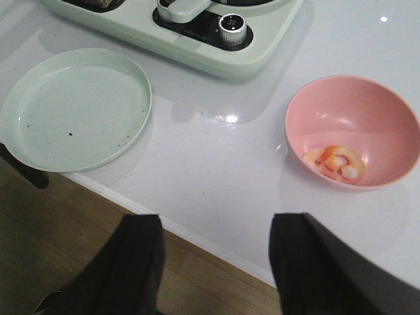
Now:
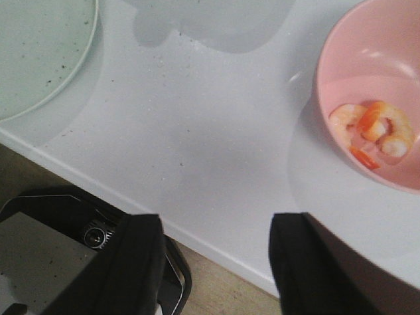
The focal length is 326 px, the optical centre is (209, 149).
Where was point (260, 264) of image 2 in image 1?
[265, 263]
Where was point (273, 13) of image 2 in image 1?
[260, 100]
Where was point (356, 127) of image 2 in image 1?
[323, 163]
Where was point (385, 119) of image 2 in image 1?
[342, 156]
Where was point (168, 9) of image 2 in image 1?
[193, 101]
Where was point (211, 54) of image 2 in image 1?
[221, 125]
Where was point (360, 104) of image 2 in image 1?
[324, 148]
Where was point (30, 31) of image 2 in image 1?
[108, 117]
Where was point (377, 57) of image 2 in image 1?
[329, 119]
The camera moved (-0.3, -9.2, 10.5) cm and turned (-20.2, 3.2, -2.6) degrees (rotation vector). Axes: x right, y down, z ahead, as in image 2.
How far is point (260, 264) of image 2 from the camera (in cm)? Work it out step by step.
Same point in image 1: (265, 263)
Lens distortion: small
With the camera's turn undone = (265, 263) rotated by (20.2, -3.2, 2.6) degrees = (241, 145)
Parallax in y = 145 - 264 = -119 px
Pixels from centre = 145 - 149 = -4 px
Depth = (focal length × move down - pixels from centre × move ahead) / parallax = (326 × (-9.2) - (-4) × 10.5) / (-119) = (-2999.2 - (-42)) / (-119) = -2957.2 / (-119) = 24.9 cm
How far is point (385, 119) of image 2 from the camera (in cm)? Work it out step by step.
Same point in image 1: (342, 156)
Lens distortion: small
With the camera's turn undone = (342, 156) rotated by (20.2, -3.2, 2.6) degrees = (330, 44)
Parallax in y = 44 - 119 = -75 px
Pixels from centre = 44 - 149 = -105 px
Depth = (focal length × move down - pixels from centre × move ahead) / parallax = (326 × (-9.2) - (-105) × 10.5) / (-75) = (-2999.2 - (-1102.5)) / (-75) = -1896.7 / (-75) = 25.3 cm
